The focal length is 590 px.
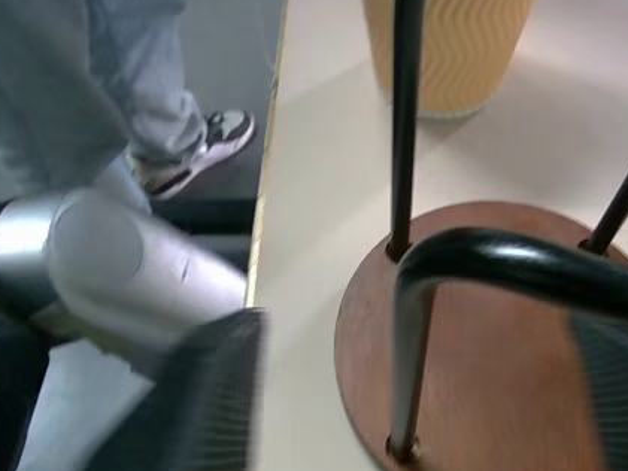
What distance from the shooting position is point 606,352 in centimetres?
8.7

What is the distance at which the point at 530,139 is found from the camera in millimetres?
230

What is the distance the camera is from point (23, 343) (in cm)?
32.9

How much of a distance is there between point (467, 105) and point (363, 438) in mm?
136

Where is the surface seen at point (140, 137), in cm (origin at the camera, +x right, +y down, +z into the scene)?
(-30.0, -17.0, 105.3)

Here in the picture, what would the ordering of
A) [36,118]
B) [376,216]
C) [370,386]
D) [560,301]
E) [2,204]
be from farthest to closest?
[36,118] → [2,204] → [376,216] → [370,386] → [560,301]

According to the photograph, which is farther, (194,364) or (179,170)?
(179,170)

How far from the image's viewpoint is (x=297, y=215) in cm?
22.2

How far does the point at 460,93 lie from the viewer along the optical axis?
0.225 meters

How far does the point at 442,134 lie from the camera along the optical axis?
23.7 cm

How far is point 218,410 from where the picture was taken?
7.7 cm

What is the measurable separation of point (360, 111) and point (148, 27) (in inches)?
28.84

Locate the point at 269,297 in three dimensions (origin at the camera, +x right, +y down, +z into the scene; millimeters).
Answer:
(-15, 22, 205)

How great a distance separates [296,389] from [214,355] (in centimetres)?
10.7

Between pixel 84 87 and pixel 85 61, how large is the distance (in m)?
0.031

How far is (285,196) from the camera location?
0.748 ft

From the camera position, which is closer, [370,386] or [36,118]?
[370,386]

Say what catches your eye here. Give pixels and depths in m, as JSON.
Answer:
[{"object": "shoe", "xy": [230, 130], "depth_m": 1.200}]
